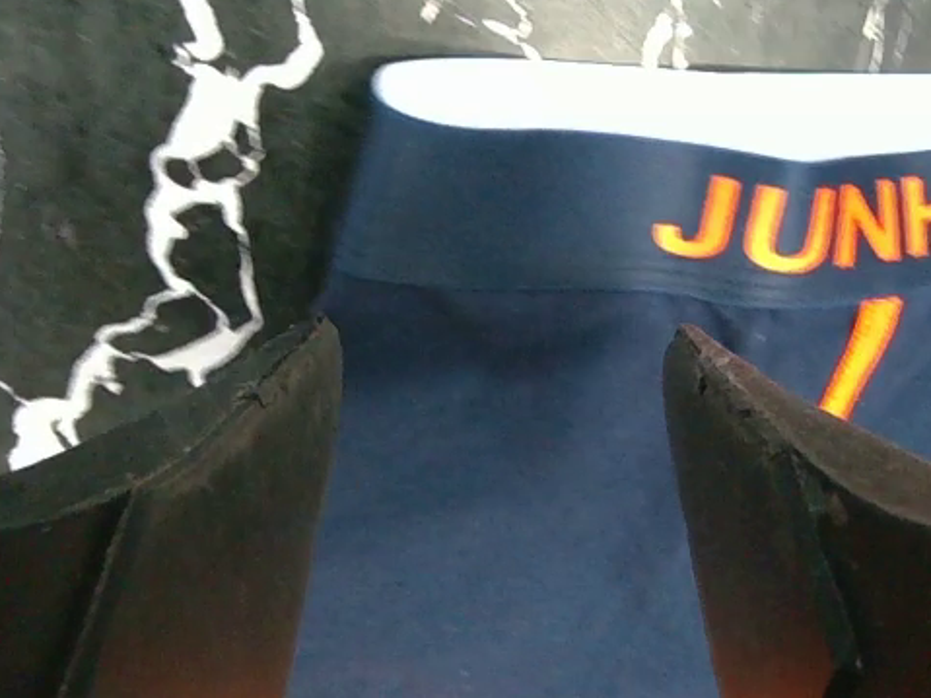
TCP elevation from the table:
0.7 in
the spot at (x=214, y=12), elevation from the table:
0.0 in
